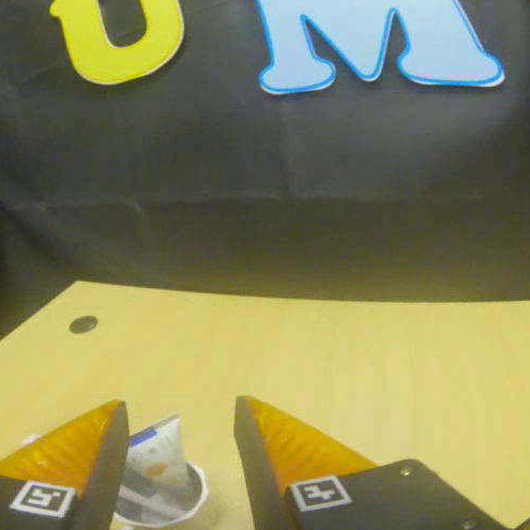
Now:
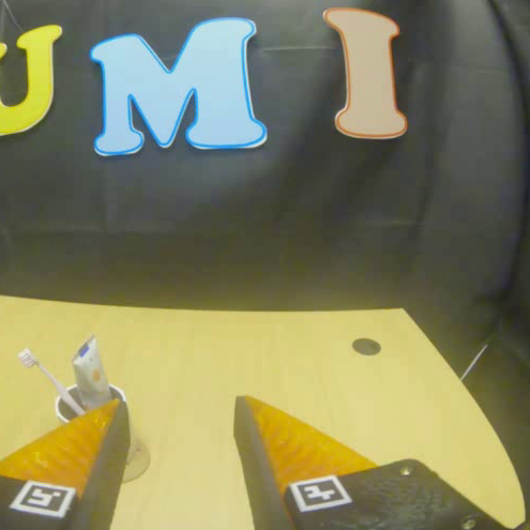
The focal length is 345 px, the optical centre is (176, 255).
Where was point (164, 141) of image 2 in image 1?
[368, 73]
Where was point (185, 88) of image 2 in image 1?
[382, 7]
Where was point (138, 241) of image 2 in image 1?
[341, 213]
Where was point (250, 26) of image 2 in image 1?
out of view
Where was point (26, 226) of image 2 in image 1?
[172, 198]
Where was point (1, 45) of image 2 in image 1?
out of view
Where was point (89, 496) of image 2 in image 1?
on the gripper
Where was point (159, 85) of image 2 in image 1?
[341, 3]
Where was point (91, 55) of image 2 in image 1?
out of view
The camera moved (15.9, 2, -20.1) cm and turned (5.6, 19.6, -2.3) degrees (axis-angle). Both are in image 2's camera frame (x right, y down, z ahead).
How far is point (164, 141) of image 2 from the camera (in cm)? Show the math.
Same point in image 1: (368, 73)
Lens distortion: too large to triangulate
Depth ≈ 65.5 cm
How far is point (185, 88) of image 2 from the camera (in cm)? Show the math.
Same point in image 1: (382, 7)
Lens distortion: too large to triangulate
Depth ≈ 60.5 cm
